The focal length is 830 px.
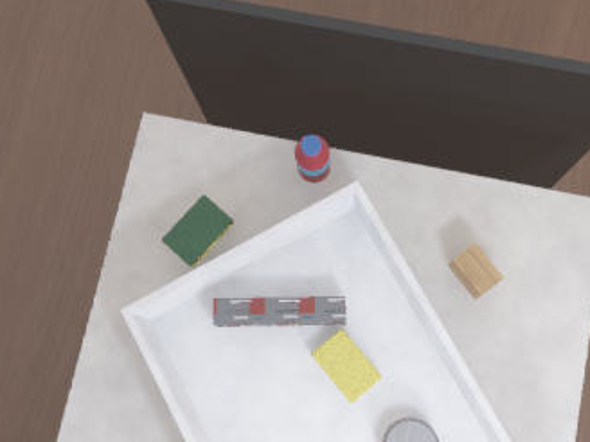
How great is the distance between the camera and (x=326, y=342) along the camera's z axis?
1283 mm

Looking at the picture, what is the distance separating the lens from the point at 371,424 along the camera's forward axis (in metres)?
1.278

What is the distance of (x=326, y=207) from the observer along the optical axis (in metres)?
1.238

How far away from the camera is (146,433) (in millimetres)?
1298

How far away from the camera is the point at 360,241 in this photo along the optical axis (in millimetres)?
1337

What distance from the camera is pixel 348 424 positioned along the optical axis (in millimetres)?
1280

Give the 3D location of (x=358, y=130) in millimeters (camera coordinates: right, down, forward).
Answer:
(137, -194, 1757)

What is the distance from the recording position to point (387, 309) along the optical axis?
1.312 metres

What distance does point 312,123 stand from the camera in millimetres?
1778

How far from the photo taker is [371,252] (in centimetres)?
133.3

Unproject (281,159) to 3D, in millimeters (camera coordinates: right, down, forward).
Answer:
(-22, -104, 1377)

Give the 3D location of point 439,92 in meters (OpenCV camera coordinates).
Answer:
(0.256, -0.227, 1.453)
